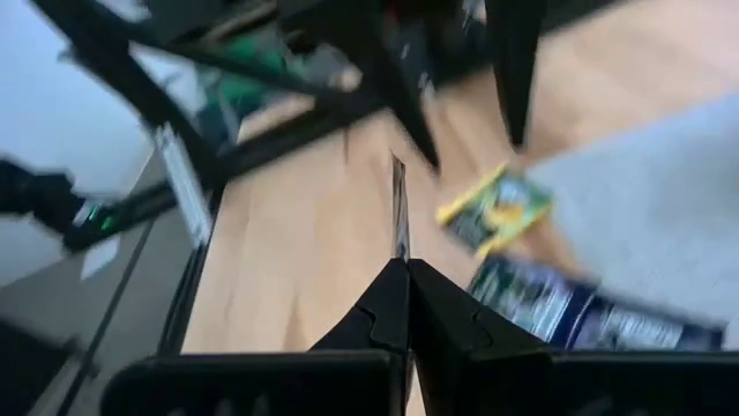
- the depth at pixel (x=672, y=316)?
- 20.7 cm
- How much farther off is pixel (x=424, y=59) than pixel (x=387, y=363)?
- 45.1 cm
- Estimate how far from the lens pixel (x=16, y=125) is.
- 208.7 cm
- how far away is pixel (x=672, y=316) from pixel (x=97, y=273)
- 280.8 cm
